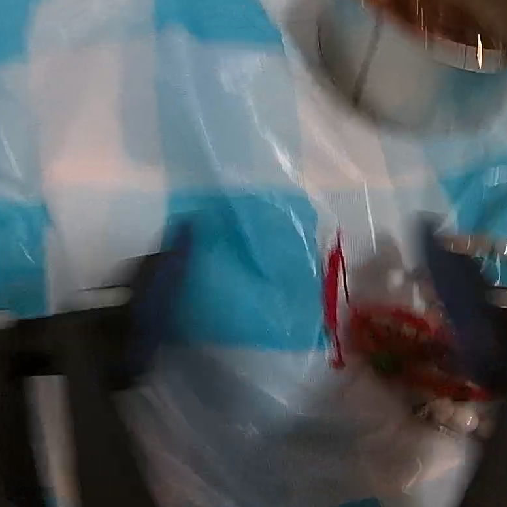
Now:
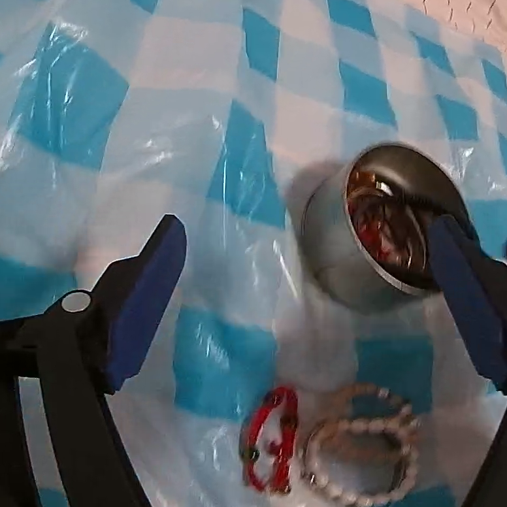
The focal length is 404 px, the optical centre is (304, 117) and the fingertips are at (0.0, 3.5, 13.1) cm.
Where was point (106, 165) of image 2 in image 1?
[36, 48]
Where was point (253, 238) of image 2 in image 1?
[238, 70]
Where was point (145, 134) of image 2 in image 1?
[74, 5]
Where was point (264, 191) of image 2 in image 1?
[246, 21]
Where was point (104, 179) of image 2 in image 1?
[37, 63]
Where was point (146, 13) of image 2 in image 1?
out of view
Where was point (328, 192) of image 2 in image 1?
out of view
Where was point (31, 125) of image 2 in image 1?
out of view
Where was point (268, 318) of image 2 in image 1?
[291, 171]
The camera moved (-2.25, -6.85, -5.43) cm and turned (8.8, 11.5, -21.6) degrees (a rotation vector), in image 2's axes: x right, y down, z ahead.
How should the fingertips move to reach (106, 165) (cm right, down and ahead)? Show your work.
Match in image 1: (36, 48)
Lens distortion: too large to triangulate
Depth by eye ≈ 16.8 cm
Right of the camera ≈ -9.0 cm
Down from the camera ≈ 2.2 cm
From the fingertips = (right, down, depth) - fingertips = (-9.0, 2.2, 16.8) - (0.0, 3.5, 13.1) = (-9.0, -1.3, 3.7) cm
Between the fingers? no
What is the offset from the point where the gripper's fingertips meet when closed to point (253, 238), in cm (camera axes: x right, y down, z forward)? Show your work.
Match in image 1: (238, 70)
Lens distortion: small
Corrected for the turn = (238, 70) rotated by (-8.8, -11.5, 21.6) degrees = (165, 93)
Disparity in y = 93 - 238 = -145 px
Pixels from centre = 93 - 117 = -24 px
Depth = (focal length * move down - pixels from centre * move ahead) / disparity = (404 * (-6.85) - (-24) * (-5.43)) / (-145) = (-2767.4 - 130.32) / (-145) = -2897.72 / (-145) = 20.0 cm
Right of the camera ≈ -2.6 cm
Down from the camera ≈ 6.2 cm
From the fingertips = (right, down, depth) - fingertips = (-2.6, 6.2, 20.0) - (0.0, 3.5, 13.1) = (-2.6, 2.7, 6.9) cm
Between the fingers? no
